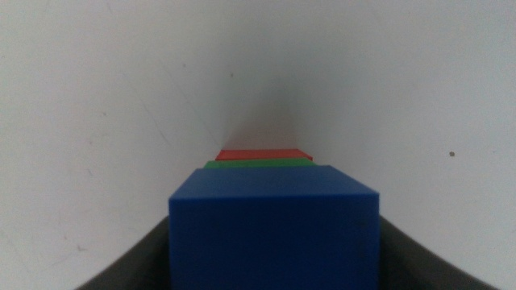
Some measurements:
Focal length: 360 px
<question>Distance of the blue cube from the lens? In centimeters, please. Round it. Reply in plain English.</question>
<answer>The blue cube sits about 9 cm away.</answer>
